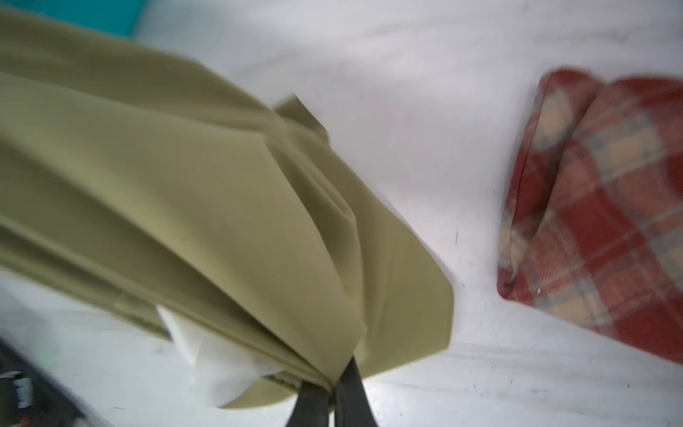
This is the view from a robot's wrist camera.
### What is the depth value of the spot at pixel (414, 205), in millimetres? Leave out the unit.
266

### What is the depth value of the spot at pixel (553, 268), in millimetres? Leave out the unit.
198

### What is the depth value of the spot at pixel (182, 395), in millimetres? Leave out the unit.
289

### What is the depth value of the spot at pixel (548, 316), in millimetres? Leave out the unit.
230

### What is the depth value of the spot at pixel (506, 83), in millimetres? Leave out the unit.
264

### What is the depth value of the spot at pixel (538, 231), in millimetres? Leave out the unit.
212

